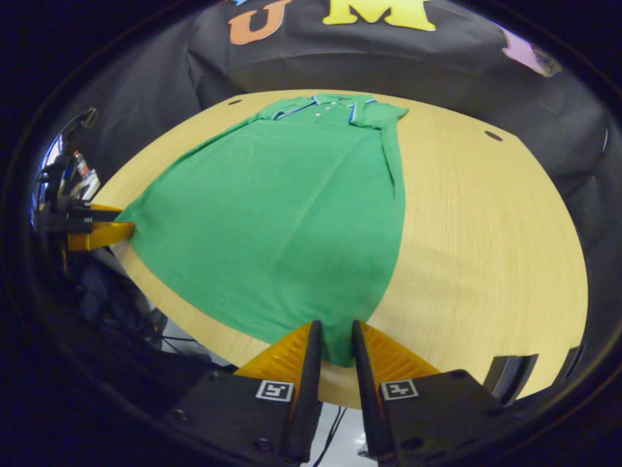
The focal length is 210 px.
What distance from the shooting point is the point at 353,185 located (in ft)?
0.747

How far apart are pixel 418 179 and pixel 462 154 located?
158 mm

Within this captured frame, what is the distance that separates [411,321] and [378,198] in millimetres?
143

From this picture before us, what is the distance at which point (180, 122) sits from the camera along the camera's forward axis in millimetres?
705

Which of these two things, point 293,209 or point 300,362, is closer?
point 300,362

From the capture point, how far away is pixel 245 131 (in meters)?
0.358

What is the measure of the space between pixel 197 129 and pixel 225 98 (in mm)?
381

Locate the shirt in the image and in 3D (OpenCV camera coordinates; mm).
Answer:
[281, 207], at (-31, -31, 216)

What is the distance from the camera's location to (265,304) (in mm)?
154

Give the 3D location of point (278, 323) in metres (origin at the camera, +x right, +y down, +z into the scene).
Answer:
(-0.027, 0.078, 0.144)

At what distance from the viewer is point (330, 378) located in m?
0.113

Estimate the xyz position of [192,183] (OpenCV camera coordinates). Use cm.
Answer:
(-18.0, -8.5, 26.8)

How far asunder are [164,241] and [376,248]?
0.788ft

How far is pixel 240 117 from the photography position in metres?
0.442

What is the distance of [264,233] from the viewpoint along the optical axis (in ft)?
0.647

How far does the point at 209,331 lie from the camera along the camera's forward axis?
0.470 feet

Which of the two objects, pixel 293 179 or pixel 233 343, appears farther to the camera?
pixel 293 179

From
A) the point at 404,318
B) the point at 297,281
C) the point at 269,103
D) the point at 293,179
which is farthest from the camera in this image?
the point at 269,103
